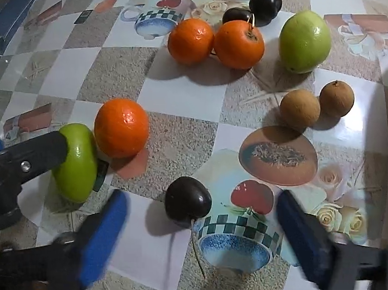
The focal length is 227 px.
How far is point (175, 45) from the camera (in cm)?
15.4
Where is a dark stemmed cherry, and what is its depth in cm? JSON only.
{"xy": [187, 202], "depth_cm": 11.9}
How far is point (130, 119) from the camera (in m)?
0.132
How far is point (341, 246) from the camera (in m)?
0.064
